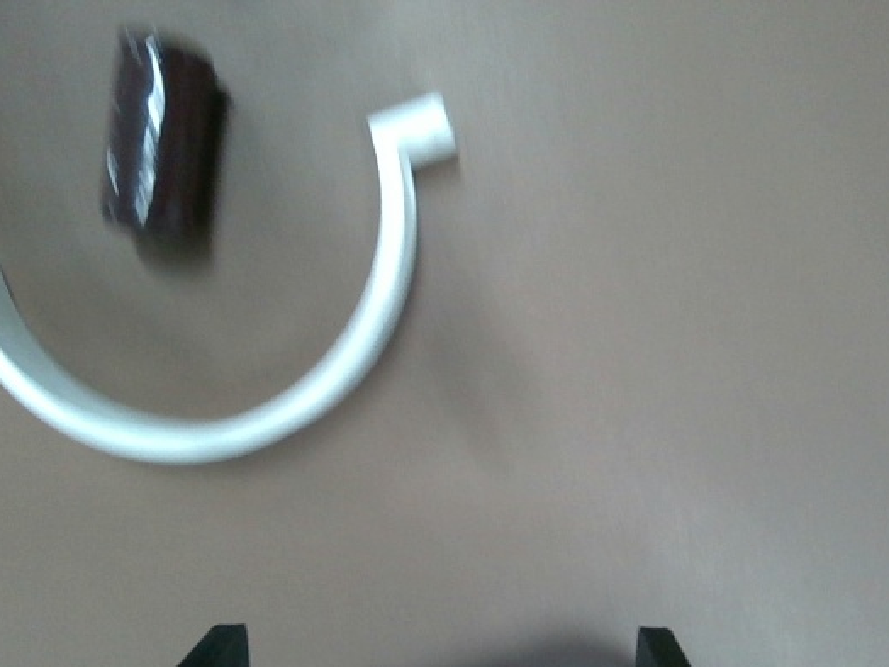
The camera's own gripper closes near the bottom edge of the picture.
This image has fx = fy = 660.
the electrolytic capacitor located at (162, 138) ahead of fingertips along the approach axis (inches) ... 2
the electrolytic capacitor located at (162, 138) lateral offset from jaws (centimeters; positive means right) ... -9
